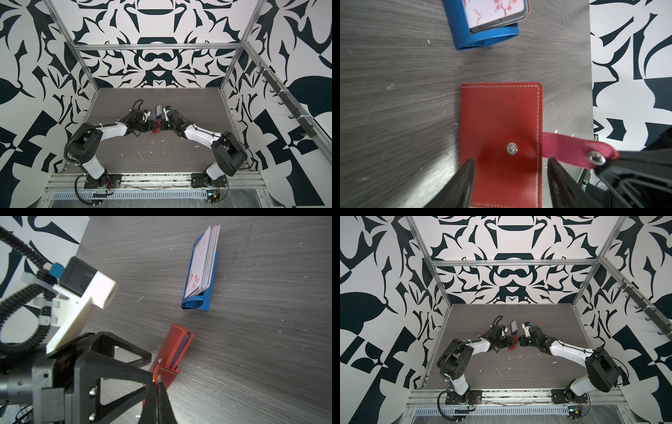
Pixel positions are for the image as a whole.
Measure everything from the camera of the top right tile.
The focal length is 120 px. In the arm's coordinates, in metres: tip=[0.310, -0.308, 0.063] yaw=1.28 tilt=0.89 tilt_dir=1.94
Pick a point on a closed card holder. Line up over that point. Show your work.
Closed card holder: pixel (500, 111)
Where the gripper would land: (506, 166)
Offset right in the picture ≈ 0.000 m
Offset up in the picture ≈ 0.043 m
Picture right, in the arm's axes = (cos(yaw), sin(yaw)) = (cos(1.28), sin(1.28)) = (0.287, 0.958)
Picture up, in the arm's axes = (-sin(yaw), cos(yaw)) = (-0.958, 0.287)
Move = offset right * picture right + offset up * picture up = 0.000 * (0.287, 0.958) + 0.043 * (-0.958, 0.287) = (-0.041, 0.012) m
Goal = tip + move = (0.310, -0.308) + (-0.041, 0.012) = (0.269, -0.296) m
Length of the move = sqrt((-0.041)^2 + 0.012^2) = 0.043 m
Already lined up (within 0.02 m)? 0.043 >= 0.02, so no
